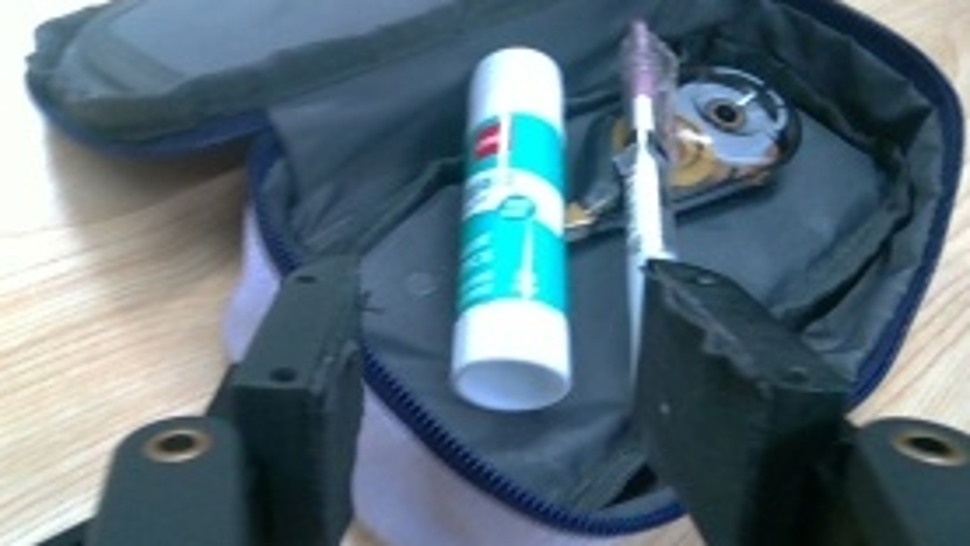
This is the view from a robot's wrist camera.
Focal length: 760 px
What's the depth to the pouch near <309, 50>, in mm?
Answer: The depth is 180 mm.
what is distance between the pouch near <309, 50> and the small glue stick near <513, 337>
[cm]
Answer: It comes to 8.4 cm.
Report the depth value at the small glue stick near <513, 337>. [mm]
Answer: It's roughly 157 mm from the lens.
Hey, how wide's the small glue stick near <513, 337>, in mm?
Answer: Something like 23 mm.
